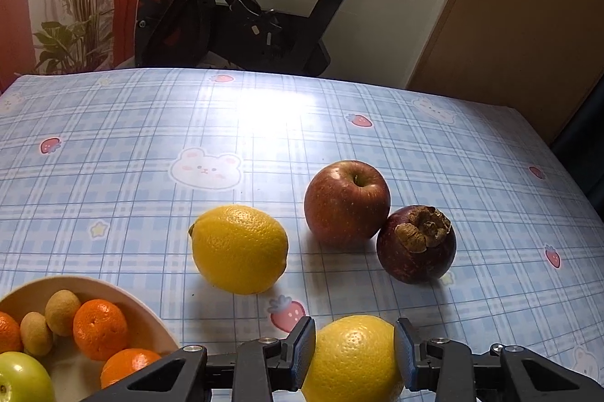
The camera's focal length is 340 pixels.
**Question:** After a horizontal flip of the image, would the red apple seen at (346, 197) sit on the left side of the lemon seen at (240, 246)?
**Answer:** Yes

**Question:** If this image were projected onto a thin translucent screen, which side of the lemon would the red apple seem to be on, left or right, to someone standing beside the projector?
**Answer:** Right

